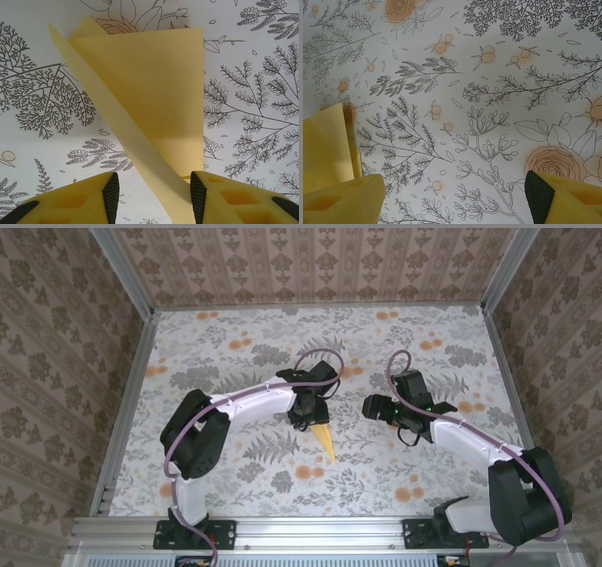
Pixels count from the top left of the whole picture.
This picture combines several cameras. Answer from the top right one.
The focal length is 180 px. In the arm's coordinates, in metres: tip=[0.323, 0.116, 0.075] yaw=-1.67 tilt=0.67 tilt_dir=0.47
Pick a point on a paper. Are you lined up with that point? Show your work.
Paper: at (326, 144)
Spot straight below the gripper: (485, 162)
Offset right in the image ~ -0.187 m
Offset up in the image ~ 0.014 m
Image right, in the arm's axes = (cos(yaw), sin(yaw)) = (cos(-1.67), sin(-1.67)) = (-0.099, -0.995)
Image up, in the arm's axes = (-sin(yaw), cos(yaw)) = (0.995, -0.099)
Move = offset right * image right + offset up * image up = -0.187 * (-0.099, -0.995) + 0.014 * (0.995, -0.099) = (0.032, 0.185) m
Goal = tip + move = (0.323, 0.116) + (0.032, 0.185) = (0.355, 0.301) m
Distance to move = sqrt(0.032**2 + 0.185**2) = 0.188 m
Lined up (within 0.02 m)? 0.188 >= 0.02, so no
